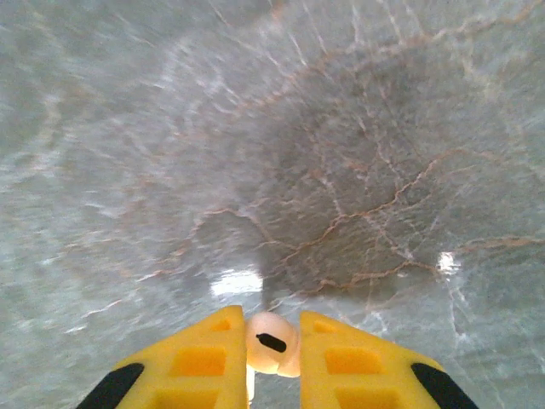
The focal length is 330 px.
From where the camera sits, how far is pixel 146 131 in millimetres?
100

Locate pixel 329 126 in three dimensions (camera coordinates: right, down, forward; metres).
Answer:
(0.014, -0.020, 0.088)

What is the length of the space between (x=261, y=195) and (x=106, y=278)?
71 mm

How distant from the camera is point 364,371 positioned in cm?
7.2

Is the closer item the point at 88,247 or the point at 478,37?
the point at 478,37

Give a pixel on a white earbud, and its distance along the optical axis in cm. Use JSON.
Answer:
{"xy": [272, 342], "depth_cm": 9.1}

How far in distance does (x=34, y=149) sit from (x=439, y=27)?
0.417 ft

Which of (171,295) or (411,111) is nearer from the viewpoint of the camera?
(411,111)

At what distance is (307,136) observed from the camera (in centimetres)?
9.0

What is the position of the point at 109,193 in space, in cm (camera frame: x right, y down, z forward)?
(-5.6, -0.3, 11.1)

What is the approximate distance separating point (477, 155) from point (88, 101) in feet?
0.365

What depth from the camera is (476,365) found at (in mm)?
100

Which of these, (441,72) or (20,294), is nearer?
(441,72)

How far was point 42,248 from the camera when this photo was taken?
0.126 m

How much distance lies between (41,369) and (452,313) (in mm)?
173

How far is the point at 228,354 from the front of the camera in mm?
68

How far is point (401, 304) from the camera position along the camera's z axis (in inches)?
3.90

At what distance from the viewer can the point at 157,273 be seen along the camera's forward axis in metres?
0.117
